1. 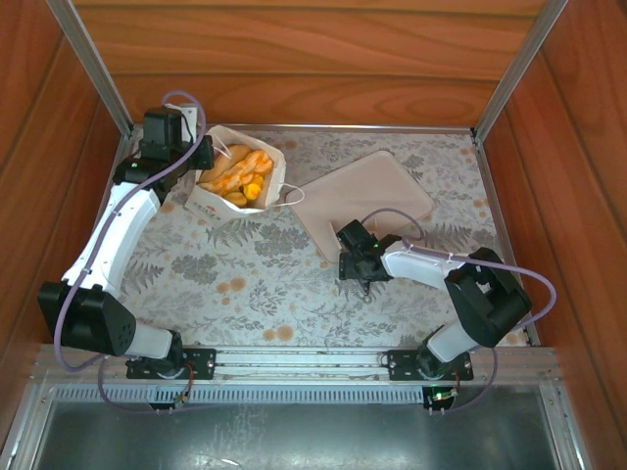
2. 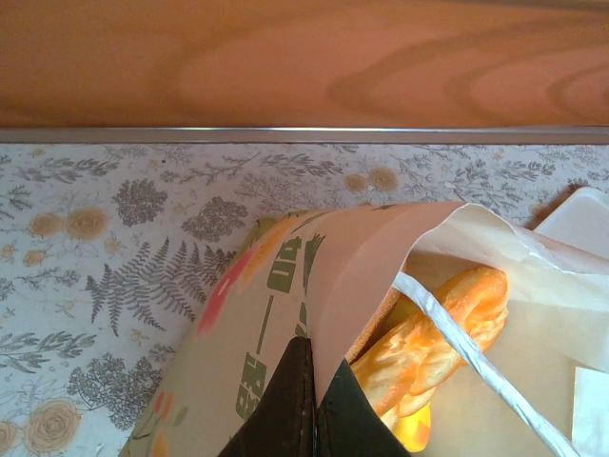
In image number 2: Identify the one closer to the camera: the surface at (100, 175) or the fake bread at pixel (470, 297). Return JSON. {"answer": "fake bread at pixel (470, 297)"}
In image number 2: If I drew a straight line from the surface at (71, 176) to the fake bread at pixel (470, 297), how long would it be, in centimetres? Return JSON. {"answer_cm": 43.6}
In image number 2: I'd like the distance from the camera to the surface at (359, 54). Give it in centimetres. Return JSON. {"answer_cm": 44.8}
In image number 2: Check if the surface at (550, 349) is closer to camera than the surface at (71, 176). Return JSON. {"answer": true}
